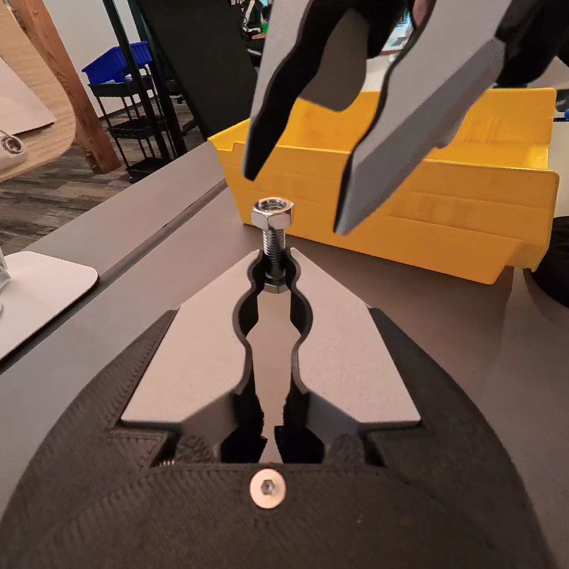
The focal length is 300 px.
Estimate the camera's range to pixel <84, 56>. Answer in cm.
Close to 391.0 cm.
Distance between pixel <383, 181> and pixel <183, 265> please
Answer in cm.
It comes to 26.3 cm.
how far away is pixel <332, 561> from pixel <467, 464>
Answer in cm.
3.2 cm
Compared with pixel <467, 464>, is pixel <183, 265> closer to the camera? (yes/no)
no
